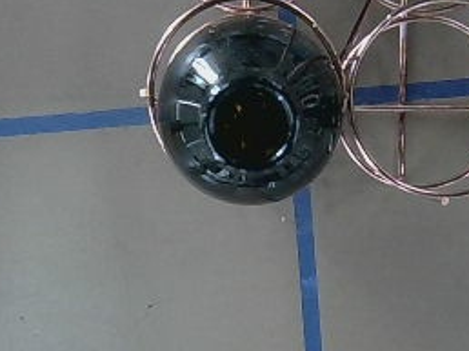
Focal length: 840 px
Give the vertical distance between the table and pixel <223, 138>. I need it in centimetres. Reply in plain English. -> It's 25.5 centimeters up.
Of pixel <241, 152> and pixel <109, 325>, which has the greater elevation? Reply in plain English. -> Pixel <241, 152> is higher.
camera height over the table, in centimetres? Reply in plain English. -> It's 48.2 centimeters up.
